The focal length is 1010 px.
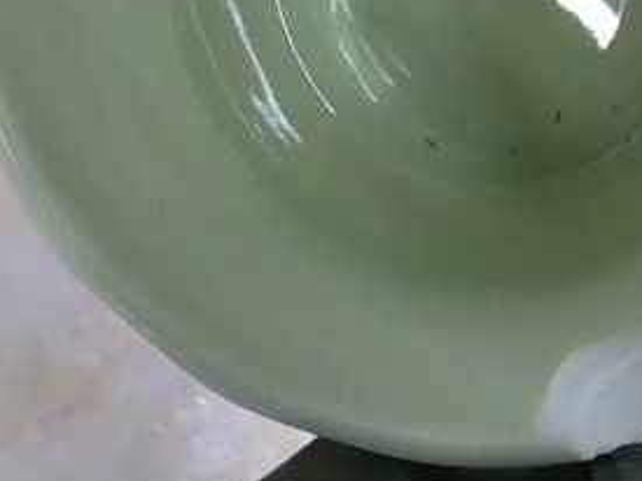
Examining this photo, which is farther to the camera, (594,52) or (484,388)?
(594,52)

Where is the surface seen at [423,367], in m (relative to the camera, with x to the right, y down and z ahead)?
(0.010, 0.012, 0.092)

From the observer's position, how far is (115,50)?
0.326 ft

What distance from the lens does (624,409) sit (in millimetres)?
87

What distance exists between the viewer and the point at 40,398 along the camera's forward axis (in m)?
0.27

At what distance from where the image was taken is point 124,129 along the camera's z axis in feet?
0.32

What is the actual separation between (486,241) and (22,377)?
182 millimetres

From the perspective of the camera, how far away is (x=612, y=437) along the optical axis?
0.09 meters

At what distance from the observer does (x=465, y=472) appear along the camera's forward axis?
0.10 m

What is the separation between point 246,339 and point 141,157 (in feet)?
0.07

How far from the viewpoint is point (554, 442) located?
0.09m

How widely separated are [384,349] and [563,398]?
17mm

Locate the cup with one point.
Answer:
(482, 33)

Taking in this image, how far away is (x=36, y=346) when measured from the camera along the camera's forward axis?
0.886 feet

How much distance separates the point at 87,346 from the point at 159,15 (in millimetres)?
173

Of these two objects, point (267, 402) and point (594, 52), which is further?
point (594, 52)

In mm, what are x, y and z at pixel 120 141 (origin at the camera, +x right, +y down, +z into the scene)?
(-18, -9, 96)
